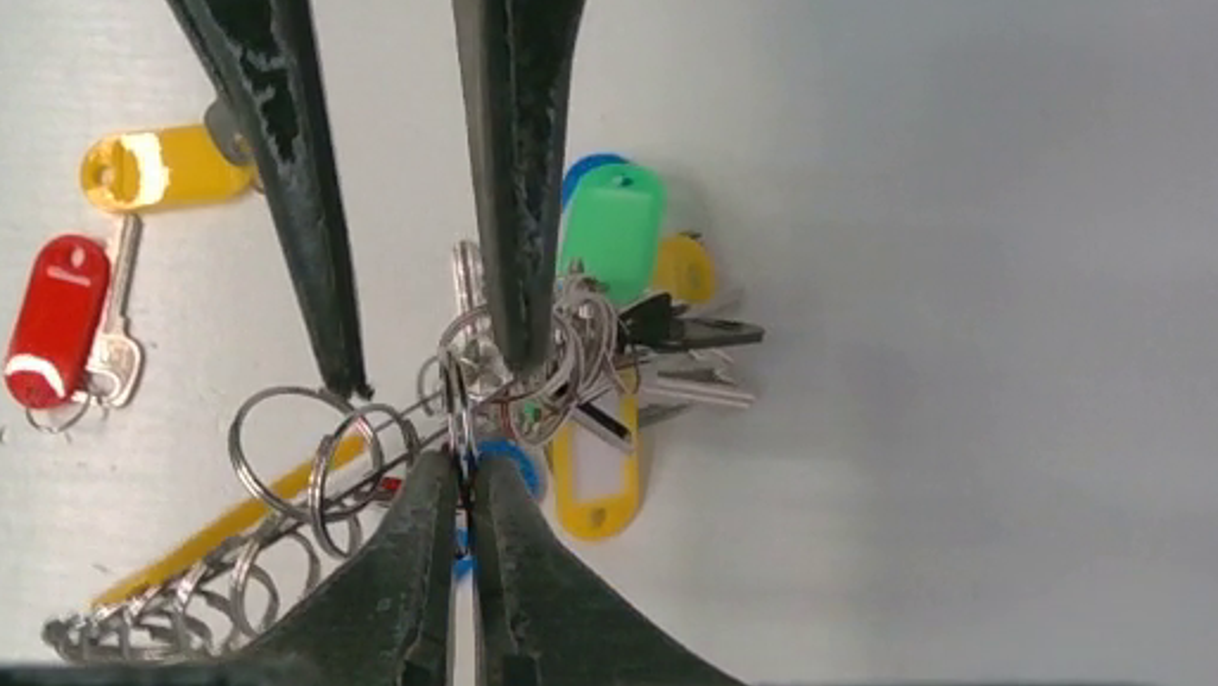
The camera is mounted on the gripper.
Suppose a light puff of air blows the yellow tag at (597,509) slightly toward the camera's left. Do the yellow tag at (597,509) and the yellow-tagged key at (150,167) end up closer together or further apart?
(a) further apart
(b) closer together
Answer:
b
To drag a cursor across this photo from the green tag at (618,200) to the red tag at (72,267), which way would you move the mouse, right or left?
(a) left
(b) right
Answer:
a
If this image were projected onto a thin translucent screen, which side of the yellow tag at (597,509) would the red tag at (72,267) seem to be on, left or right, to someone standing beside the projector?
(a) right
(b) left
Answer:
b
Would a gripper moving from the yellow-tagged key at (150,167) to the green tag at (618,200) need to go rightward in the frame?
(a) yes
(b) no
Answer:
a
